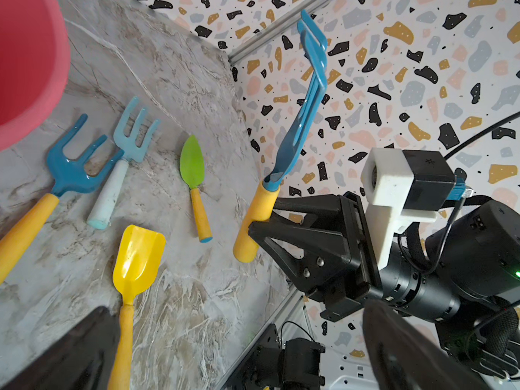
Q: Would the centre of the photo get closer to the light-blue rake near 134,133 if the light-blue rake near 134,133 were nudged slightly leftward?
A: no
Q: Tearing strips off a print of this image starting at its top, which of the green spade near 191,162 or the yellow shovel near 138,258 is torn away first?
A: the green spade
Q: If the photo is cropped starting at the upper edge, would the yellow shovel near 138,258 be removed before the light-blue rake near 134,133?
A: no
